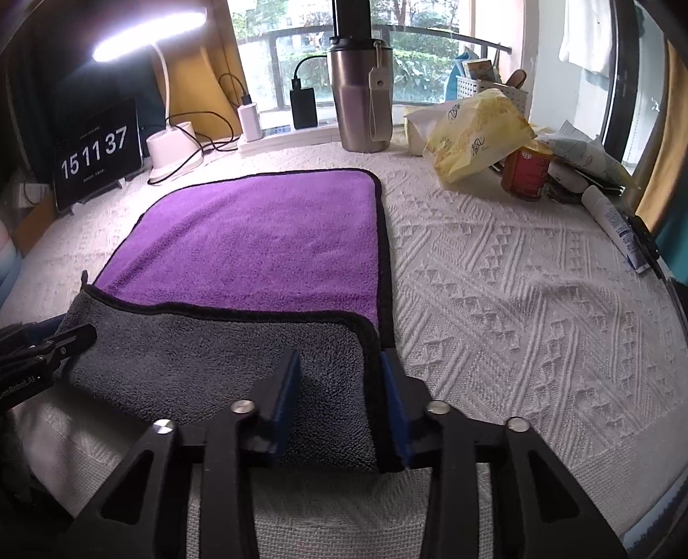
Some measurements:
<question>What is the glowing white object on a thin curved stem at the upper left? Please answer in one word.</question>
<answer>Lamp</answer>
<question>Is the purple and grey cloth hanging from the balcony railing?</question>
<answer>No, the cloth is lying on the table.</answer>
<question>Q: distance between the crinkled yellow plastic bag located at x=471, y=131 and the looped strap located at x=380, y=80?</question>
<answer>Approx. 13.9 centimetres</answer>
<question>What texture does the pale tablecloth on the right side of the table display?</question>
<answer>The tablecloth displays a raised, woven pattern of zigzag lines and small triangles.</answer>
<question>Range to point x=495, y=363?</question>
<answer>Approx. 13.2 centimetres</answer>
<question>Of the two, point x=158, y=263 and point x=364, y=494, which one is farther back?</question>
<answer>Point x=158, y=263</answer>
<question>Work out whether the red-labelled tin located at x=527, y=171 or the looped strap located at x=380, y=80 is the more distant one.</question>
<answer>The looped strap</answer>
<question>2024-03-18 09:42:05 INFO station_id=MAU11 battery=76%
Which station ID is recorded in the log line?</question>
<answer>Station ID MAU11</answer>
